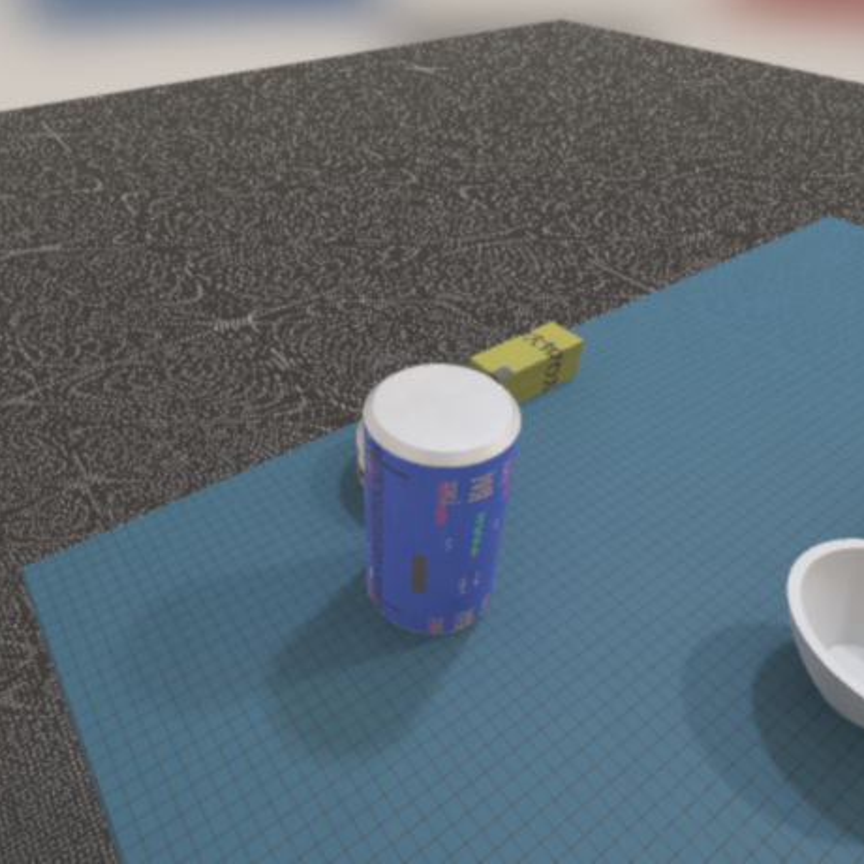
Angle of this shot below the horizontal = 41°
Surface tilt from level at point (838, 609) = 57°
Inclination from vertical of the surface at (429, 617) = 0°
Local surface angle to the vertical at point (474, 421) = 90°
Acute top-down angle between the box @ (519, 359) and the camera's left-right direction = 39°
